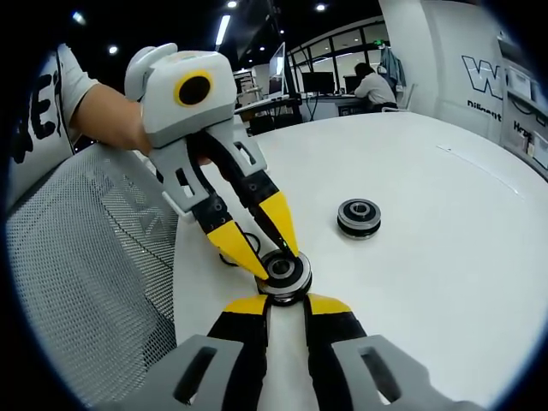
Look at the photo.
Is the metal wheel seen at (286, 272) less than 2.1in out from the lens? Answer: no
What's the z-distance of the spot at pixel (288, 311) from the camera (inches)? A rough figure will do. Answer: approx. 5in
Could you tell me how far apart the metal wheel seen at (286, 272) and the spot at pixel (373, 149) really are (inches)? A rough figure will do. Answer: approx. 13in
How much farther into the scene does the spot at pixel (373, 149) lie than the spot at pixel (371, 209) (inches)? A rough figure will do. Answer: approx. 7in
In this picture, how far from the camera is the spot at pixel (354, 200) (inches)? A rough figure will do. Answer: approx. 7in
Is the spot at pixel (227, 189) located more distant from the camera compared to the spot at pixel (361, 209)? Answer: yes
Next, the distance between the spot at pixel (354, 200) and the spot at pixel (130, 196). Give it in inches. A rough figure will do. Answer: approx. 13in
